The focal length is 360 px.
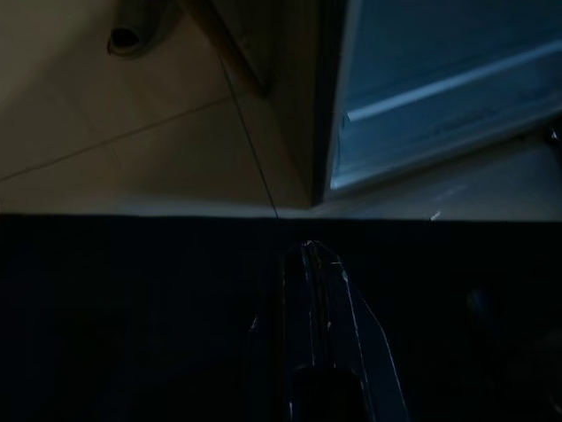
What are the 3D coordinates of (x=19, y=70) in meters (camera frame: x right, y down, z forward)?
(-0.661, -0.355, 0.877)

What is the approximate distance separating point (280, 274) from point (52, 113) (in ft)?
3.180

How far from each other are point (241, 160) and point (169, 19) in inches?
17.42

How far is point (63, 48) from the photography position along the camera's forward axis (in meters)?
0.884

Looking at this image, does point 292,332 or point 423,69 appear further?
point 423,69

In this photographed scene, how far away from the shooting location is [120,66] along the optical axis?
0.861 m

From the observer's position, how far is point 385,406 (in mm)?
60

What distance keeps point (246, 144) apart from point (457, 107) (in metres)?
0.419

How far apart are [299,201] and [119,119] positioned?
1.586 ft

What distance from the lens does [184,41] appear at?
866 mm

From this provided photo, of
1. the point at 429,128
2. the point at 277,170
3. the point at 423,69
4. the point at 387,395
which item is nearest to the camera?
the point at 387,395

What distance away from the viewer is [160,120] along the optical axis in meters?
0.823

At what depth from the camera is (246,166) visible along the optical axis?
29.83 inches

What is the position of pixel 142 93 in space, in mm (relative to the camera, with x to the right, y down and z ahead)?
(-332, -283, 841)

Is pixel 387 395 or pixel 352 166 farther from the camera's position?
pixel 352 166

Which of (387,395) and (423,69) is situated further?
(423,69)

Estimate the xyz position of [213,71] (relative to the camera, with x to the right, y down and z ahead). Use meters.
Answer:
(-0.161, -0.335, 0.841)

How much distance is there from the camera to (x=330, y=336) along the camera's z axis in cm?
6.9

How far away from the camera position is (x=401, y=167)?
630mm

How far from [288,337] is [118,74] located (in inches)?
37.53

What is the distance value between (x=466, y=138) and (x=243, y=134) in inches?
17.63

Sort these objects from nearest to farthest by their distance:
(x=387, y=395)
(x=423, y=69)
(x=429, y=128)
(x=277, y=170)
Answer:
(x=387, y=395) < (x=423, y=69) < (x=429, y=128) < (x=277, y=170)

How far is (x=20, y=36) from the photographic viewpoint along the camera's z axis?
2.953ft
